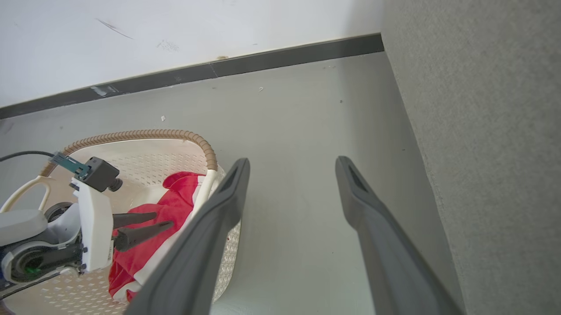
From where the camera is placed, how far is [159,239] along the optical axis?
12.84 inches

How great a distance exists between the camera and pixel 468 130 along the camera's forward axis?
0.15 metres

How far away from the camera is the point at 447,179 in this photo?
18.9 cm

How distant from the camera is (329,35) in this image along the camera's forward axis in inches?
17.17

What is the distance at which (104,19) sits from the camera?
409mm

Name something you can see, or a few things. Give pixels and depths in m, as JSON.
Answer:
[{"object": "seat", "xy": [490, 131], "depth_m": 0.133}, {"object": "dark baseboard", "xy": [263, 61], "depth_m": 0.495}, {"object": "clothing", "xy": [179, 197], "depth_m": 0.367}, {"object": "basket", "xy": [131, 134], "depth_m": 0.295}]

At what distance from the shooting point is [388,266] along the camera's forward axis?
61 mm

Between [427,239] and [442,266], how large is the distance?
35mm

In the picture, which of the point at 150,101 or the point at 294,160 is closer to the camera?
the point at 294,160

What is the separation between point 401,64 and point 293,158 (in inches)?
8.48

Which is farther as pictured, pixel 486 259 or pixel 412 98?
pixel 412 98

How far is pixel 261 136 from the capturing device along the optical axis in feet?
1.42

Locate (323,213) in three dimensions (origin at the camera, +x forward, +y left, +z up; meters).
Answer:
(0.344, -0.069, -0.092)

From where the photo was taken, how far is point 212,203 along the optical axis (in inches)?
3.20

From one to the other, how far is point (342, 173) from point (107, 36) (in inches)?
22.82

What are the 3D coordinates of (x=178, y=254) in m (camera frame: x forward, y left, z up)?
(0.063, 0.030, -0.029)

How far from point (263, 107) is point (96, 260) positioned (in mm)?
361

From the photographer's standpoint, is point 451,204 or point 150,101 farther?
point 150,101
